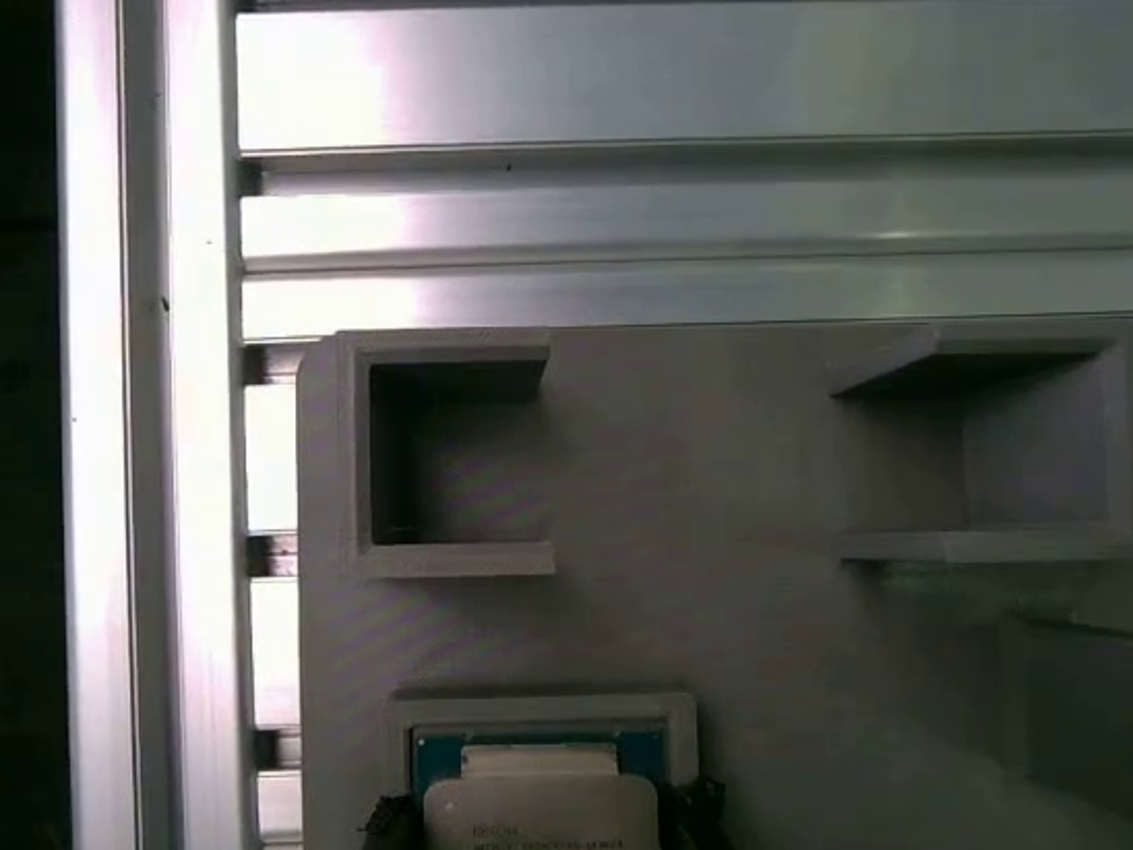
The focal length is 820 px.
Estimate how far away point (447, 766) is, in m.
0.15
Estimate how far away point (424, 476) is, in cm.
16.6
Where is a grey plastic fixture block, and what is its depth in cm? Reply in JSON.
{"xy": [1020, 414], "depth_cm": 14.8}
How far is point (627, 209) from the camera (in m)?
0.17
